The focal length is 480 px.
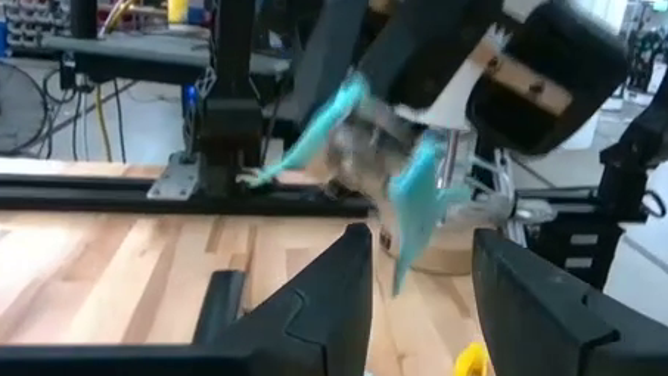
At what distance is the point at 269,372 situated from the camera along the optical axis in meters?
0.041

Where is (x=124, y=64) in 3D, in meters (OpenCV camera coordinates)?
(-0.389, -0.233, 0.921)

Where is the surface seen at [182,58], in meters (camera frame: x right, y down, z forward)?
(-0.274, -0.237, 0.887)

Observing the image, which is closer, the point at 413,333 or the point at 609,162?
the point at 413,333

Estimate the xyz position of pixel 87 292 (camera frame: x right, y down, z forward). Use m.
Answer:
(-0.222, 0.095, 0.460)

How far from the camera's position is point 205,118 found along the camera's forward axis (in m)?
0.572

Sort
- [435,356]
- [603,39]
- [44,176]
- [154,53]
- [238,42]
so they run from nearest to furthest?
[603,39]
[435,356]
[238,42]
[44,176]
[154,53]

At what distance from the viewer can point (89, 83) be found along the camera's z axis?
1.019m

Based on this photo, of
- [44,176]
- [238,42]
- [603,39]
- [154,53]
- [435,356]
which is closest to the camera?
[603,39]

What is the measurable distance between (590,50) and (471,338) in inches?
12.82

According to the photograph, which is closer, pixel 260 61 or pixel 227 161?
pixel 227 161

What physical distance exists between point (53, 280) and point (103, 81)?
59.1 cm

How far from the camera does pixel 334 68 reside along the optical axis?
0.162 meters

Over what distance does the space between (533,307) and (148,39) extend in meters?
1.083

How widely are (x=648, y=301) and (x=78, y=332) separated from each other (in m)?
2.301

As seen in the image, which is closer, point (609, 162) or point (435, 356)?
point (435, 356)

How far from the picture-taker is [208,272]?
0.505m

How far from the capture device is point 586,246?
0.688m

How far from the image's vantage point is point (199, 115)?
1.935 feet

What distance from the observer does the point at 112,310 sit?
1.437 feet

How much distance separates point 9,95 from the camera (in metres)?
3.182

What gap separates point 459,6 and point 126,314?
38.9 centimetres

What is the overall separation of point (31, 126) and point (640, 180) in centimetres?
346.0
